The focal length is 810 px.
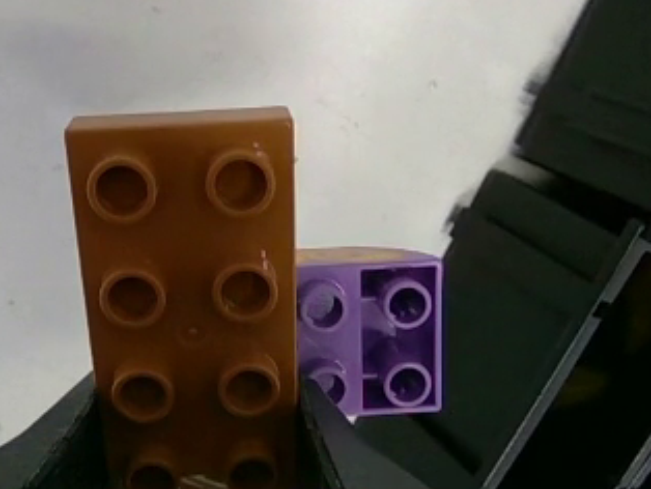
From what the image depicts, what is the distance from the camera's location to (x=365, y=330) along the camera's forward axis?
0.523 feet

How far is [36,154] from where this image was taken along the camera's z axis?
0.237 m

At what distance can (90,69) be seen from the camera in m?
0.235

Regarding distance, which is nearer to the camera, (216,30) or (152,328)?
(152,328)

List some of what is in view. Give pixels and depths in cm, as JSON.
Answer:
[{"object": "black tray", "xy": [612, 102], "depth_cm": 31.7}, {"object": "orange brick", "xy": [187, 268], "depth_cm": 12.2}, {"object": "small purple brick", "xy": [374, 334], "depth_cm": 16.0}]

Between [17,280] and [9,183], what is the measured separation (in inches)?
1.34

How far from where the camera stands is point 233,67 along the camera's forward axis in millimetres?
263

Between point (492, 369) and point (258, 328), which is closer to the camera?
point (258, 328)

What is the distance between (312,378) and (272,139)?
0.169 feet

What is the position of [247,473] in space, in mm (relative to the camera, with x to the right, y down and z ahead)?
(-13, 39, 136)

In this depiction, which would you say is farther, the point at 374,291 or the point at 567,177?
the point at 567,177

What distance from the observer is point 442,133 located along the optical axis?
0.331m

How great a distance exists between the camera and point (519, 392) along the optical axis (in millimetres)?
319

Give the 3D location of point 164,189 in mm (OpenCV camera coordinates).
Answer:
(-24, -8, 118)

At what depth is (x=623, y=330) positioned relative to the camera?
413mm

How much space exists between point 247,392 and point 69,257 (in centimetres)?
14.8

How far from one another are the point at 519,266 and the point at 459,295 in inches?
1.36

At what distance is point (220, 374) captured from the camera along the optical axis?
0.129 metres
